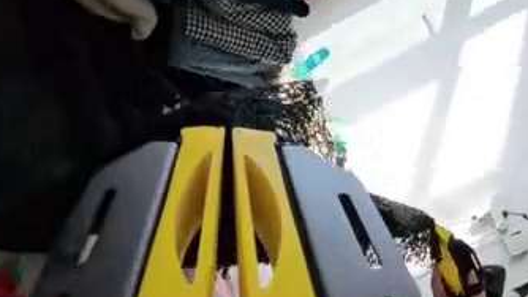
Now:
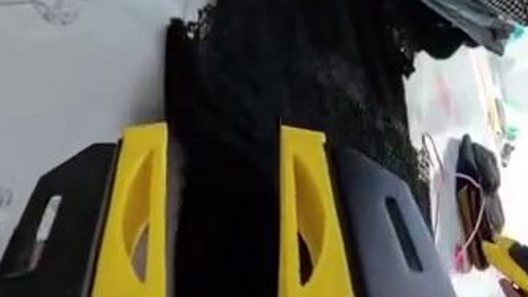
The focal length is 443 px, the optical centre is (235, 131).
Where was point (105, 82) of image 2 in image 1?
out of view
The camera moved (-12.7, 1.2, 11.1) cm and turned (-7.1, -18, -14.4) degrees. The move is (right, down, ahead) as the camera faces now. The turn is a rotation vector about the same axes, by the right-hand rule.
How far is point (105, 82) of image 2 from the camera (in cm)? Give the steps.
In image 1: out of view, so can't triangulate
Depth by eye ≈ 27.8 cm
